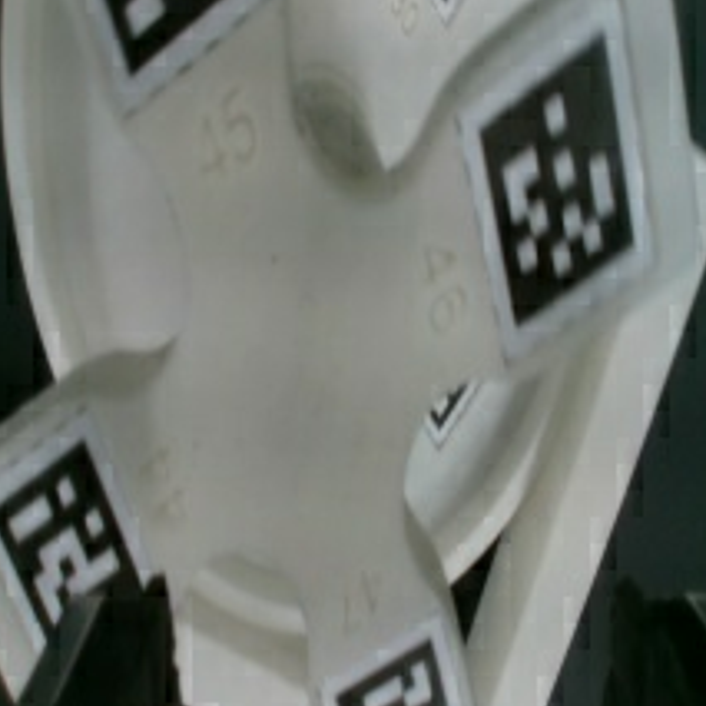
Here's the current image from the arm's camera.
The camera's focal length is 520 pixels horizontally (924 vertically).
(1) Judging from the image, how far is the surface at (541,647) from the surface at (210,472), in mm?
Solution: 158 mm
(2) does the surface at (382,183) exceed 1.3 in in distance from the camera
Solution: yes
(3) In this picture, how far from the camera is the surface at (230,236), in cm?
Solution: 8 cm
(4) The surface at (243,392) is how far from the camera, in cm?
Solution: 9 cm
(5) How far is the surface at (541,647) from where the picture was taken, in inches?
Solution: 8 in
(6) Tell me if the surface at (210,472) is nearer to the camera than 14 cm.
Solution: yes
